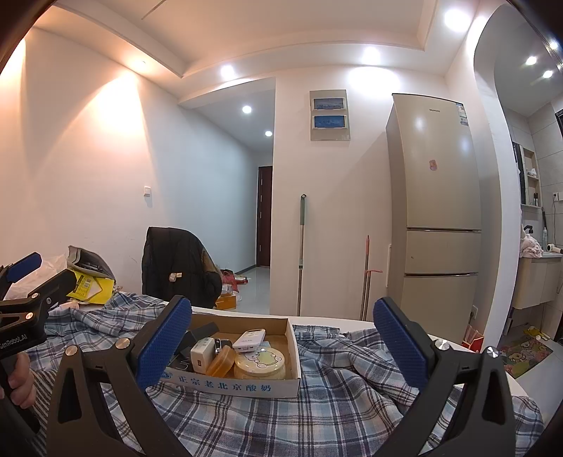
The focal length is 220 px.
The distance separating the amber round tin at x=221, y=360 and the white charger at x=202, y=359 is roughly 0.04 meters.
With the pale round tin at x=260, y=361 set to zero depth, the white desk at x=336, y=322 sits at 0.23 meters.
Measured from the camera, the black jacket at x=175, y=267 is 1.42 meters away.
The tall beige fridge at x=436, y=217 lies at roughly 0.94 meters from the camera.
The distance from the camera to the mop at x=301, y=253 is 1.64 meters.
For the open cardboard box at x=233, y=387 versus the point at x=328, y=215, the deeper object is the point at x=328, y=215.
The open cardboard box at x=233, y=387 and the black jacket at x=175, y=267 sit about 1.38 meters from each other.
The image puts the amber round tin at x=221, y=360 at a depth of 0.24 meters.
